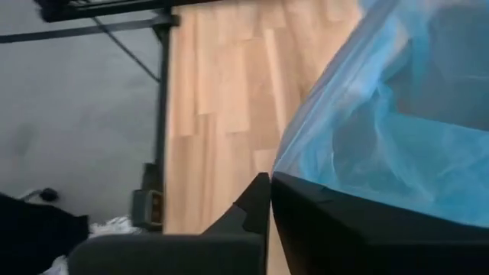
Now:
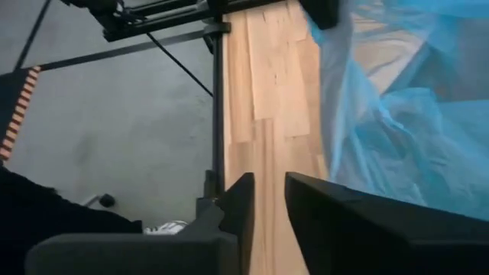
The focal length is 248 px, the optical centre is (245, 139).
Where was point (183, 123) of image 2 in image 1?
[137, 114]
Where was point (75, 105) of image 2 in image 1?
[9, 88]
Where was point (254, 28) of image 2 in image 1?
[202, 24]
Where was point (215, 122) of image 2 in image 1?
[158, 115]
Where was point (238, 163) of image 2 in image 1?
[179, 157]
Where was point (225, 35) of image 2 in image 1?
[173, 28]
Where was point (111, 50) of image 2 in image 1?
[53, 31]
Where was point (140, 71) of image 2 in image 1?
[90, 56]
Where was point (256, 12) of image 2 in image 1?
[206, 8]
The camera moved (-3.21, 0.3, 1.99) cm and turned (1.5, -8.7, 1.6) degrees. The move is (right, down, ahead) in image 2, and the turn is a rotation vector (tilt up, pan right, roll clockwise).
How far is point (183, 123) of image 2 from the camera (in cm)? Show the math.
In image 1: (137, 114)
Lens distortion: small
Corrected for the turn = (137, 114) rotated by (-1.5, 8.7, -1.6) degrees = (179, 124)
Disparity in x = 179 − 183 = -4 px, too small to triangulate
Depth ≈ 138.2 cm
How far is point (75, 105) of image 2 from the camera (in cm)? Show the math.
In image 1: (9, 88)
Lens distortion: small
Corrected for the turn = (9, 88) rotated by (-1.5, 8.7, -1.6) degrees = (72, 106)
Disparity in x = 72 − 75 = -3 px, too small to triangulate
Depth ≈ 163.7 cm
